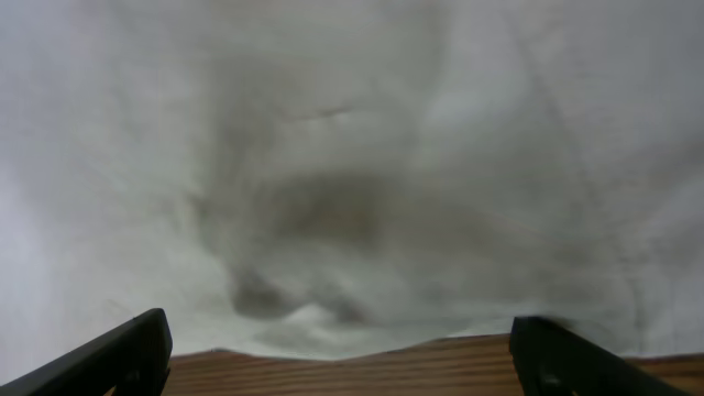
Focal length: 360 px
How far from the camera would you say the point at (355, 374) is?
A) 13.2 centimeters
B) 6.2 centimeters
C) 28.0 centimeters
D) 2.9 centimeters
A
How far from the camera would you say the point at (409, 210) is?
A) 1.9 centimeters
B) 5.2 centimeters
C) 3.1 centimeters
D) 8.7 centimeters
D
How far from the camera would you say the point at (530, 26) is?
A) 2.8 centimeters
B) 6.1 centimeters
B
